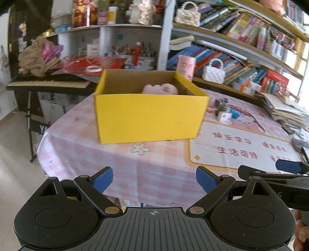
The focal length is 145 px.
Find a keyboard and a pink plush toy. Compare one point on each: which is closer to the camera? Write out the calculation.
Keyboard: pixel (48, 83), depth ≈ 58.1 cm
Pink plush toy: pixel (160, 89), depth ≈ 39.7 cm
Comparison: 39.7 < 58.1
Closer to the camera: pink plush toy
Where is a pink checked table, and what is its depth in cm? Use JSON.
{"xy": [164, 164], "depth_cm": 28.6}
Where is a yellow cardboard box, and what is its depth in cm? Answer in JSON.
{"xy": [148, 114], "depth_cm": 28.6}
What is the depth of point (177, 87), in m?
0.445
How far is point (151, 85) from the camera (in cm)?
42.3
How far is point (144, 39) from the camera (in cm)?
88.2
